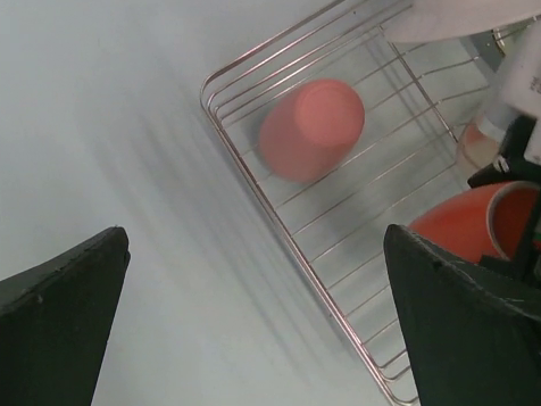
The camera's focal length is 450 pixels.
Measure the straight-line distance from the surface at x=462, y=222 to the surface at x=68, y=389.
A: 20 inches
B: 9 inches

B: 9 inches

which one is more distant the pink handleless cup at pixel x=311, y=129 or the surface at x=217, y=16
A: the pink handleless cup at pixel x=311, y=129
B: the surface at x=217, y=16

B: the surface at x=217, y=16

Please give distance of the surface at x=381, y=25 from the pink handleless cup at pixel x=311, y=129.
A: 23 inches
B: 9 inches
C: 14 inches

B: 9 inches

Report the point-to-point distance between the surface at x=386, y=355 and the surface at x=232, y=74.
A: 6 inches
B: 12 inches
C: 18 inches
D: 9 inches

B: 12 inches

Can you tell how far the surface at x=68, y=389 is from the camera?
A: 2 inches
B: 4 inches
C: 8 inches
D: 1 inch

B: 4 inches

